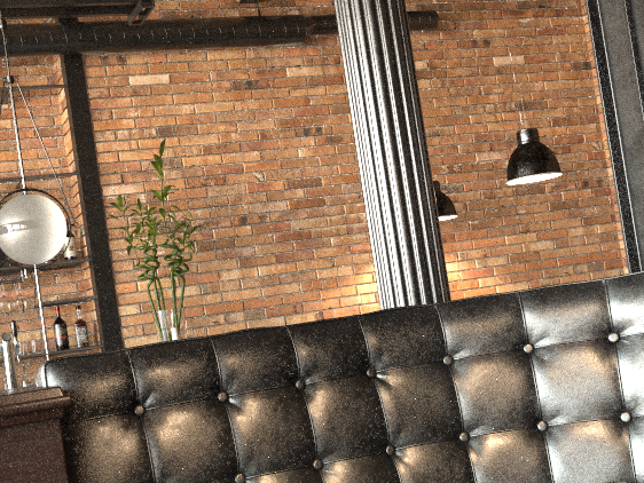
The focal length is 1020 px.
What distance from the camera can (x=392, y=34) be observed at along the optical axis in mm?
2902

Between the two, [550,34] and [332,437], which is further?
[550,34]

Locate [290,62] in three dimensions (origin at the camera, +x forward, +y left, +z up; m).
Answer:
(7.25, 0.23, 1.26)

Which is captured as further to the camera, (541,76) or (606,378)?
(541,76)

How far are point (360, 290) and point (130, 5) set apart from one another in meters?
2.83

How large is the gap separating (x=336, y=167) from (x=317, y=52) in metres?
0.84

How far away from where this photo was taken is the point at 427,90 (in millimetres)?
7690

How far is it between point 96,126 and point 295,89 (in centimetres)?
146

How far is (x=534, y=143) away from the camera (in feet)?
17.7

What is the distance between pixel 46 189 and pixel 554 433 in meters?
5.22

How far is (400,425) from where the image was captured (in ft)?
7.28

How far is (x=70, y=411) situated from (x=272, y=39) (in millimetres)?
5290

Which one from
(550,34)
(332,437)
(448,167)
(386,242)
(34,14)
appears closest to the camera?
(332,437)

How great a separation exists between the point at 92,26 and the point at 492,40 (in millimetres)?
3155

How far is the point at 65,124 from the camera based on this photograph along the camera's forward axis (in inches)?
269

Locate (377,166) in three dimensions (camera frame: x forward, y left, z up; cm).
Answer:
(288, -15, 21)

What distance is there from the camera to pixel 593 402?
88.0 inches

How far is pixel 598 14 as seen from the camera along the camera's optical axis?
3.29 metres

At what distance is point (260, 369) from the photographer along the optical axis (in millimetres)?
2143

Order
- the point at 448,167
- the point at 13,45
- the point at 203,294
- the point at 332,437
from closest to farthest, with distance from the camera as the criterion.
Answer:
the point at 332,437 → the point at 13,45 → the point at 203,294 → the point at 448,167

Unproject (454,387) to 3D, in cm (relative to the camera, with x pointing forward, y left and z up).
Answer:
(227, -29, -33)

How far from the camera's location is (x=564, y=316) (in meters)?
2.29

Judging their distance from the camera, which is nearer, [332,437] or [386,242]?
[332,437]
